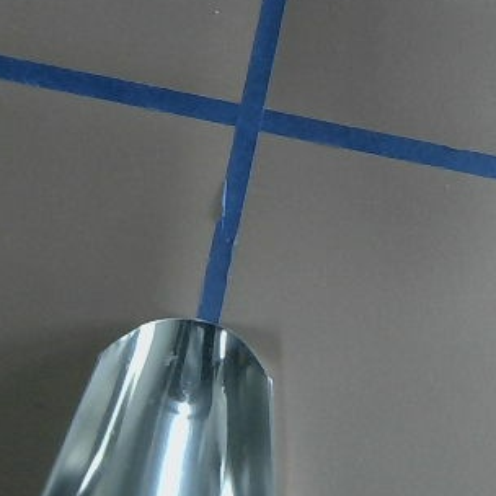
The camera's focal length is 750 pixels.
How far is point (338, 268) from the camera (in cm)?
32.7
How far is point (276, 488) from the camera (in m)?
0.329
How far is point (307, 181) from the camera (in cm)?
32.6
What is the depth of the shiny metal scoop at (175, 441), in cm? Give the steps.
Real span ≈ 8.2 cm
Opposite edges: (66, 441), (271, 441)
Apparent span = 271 - 66 = 205 px
Distance = focal length × real span / apparent span = 750 × 8.2 / 205 = 30.0 cm
